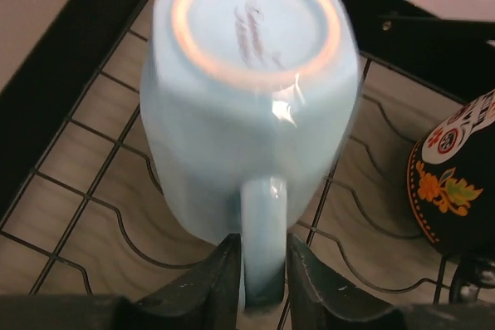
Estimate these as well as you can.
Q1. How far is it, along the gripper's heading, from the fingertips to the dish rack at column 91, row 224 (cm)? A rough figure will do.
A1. 2 cm.

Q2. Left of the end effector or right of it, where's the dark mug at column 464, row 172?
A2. Right.

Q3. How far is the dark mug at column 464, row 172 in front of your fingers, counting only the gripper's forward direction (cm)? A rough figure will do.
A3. 4 cm.

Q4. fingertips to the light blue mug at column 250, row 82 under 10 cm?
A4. Yes.

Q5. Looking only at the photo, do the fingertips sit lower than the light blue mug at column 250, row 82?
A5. Yes.

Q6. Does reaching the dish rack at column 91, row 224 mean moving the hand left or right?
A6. Left.

